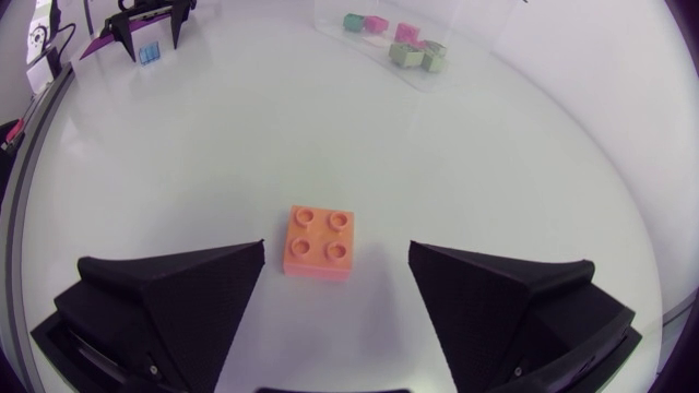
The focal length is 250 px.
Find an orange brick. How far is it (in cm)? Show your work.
Position in the image: (318, 242)
Endpoints: (285, 239), (353, 247)
Span in the image = √((353 − 285)² + (247 − 239)²) = 68 px
Real span ≈ 3.2 cm
Depth = focal length × real span ÷ span in the image = 250 × 3.2 ÷ 68 = 11.8 cm
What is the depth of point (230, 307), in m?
0.071
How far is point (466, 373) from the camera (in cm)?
5.3
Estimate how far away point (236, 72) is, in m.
0.233
